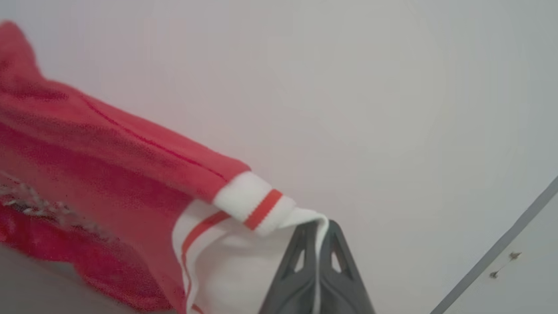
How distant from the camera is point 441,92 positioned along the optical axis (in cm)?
31.3

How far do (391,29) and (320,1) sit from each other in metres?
0.072

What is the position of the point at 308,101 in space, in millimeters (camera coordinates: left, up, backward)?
(-31, 58, -341)

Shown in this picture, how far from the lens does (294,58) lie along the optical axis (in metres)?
0.330

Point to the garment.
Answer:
(88, 160)

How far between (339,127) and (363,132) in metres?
0.026

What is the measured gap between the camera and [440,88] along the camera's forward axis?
0.312 m

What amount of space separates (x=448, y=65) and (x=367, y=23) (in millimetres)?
88

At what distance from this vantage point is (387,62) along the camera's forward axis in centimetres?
31.6

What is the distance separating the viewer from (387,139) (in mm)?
338

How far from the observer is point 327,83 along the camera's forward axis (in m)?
0.332

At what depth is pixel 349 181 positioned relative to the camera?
1.173ft

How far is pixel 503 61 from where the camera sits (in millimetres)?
297

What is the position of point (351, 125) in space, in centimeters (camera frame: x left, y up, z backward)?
(-7.6, 3.3, -33.9)
